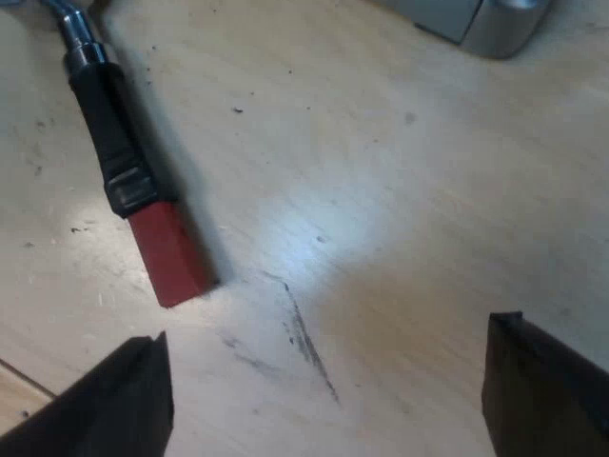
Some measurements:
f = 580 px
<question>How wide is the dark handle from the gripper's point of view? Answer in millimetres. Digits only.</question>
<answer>21</answer>
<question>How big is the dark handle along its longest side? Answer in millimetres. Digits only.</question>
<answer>71</answer>
